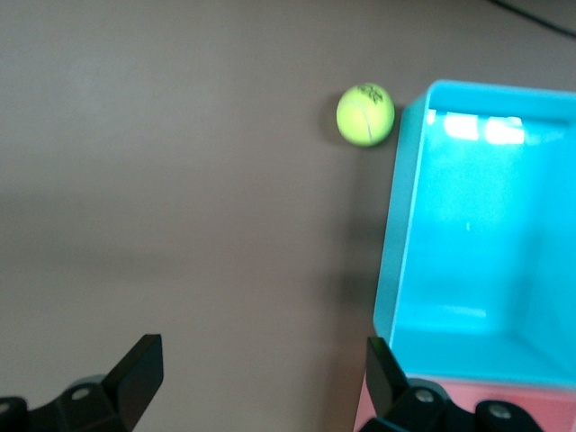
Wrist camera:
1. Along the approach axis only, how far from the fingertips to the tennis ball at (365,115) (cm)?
Around 24.0 centimetres to go.
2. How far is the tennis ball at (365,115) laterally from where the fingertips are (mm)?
About 97 millimetres right, I think.
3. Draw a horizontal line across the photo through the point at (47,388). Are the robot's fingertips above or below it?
The robot's fingertips appear above the point at (47,388) in the photo.
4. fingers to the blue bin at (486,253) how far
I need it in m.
It's 0.427 metres.
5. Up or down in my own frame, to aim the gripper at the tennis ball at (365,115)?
Shift up.
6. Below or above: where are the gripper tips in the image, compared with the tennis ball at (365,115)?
In the image, the gripper tips are below the tennis ball at (365,115).
